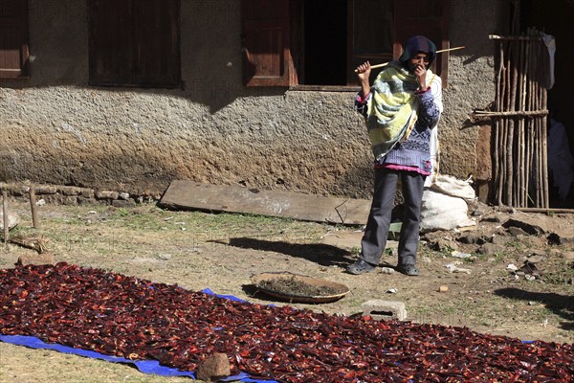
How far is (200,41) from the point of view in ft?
35.8

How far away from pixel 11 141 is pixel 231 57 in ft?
10.0

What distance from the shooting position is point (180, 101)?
11070 millimetres

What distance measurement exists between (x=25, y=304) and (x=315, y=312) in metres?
1.98

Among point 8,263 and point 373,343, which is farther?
point 8,263

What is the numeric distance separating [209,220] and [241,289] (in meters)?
2.70

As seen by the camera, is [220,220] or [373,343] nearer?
[373,343]

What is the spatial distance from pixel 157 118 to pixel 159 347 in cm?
560

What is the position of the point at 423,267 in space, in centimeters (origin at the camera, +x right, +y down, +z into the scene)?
(119, 66, 871)

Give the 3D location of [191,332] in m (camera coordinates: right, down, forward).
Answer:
(-0.58, 0.86, 6.12)

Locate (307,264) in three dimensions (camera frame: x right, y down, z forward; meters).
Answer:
(0.18, 0.64, 8.70)

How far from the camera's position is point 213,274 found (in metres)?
8.29

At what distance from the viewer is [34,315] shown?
6473 millimetres

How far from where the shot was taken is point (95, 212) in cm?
1115

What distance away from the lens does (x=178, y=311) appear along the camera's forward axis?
259 inches

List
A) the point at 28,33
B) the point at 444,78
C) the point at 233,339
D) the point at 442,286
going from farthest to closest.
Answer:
the point at 28,33, the point at 444,78, the point at 442,286, the point at 233,339

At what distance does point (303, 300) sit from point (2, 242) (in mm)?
3277

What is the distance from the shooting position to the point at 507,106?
9.92 metres

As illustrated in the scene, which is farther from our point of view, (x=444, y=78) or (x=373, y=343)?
(x=444, y=78)

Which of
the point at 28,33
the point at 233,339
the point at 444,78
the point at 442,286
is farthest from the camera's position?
the point at 28,33

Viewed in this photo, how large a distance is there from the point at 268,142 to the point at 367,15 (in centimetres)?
170

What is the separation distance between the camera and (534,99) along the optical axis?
32.9ft

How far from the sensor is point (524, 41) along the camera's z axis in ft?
32.4
